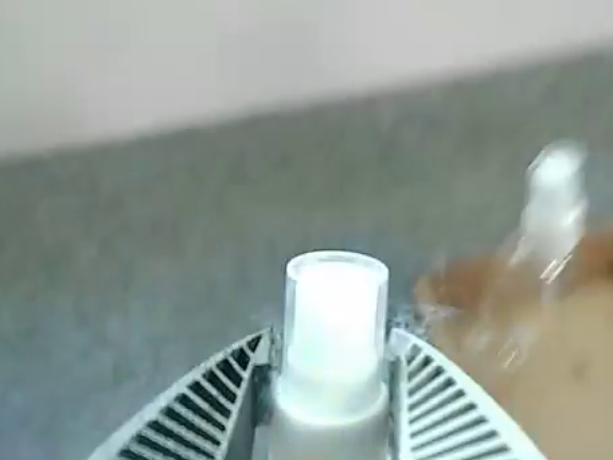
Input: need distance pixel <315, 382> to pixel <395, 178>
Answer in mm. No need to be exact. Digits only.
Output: 331
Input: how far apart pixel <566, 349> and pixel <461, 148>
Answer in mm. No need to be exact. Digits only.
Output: 161
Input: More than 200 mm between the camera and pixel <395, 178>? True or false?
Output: true
